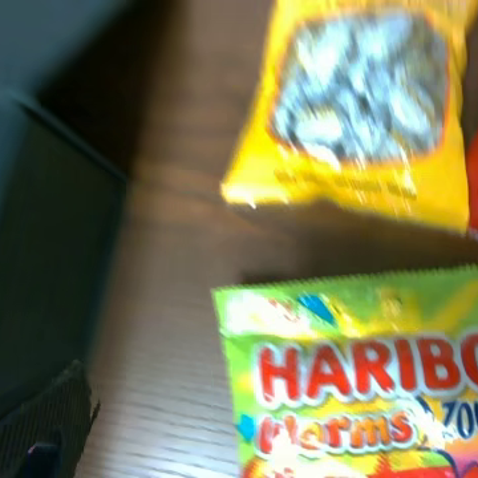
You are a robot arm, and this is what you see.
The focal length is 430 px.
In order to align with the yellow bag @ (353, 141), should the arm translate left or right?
right
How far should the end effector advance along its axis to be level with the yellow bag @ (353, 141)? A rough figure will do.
5 in
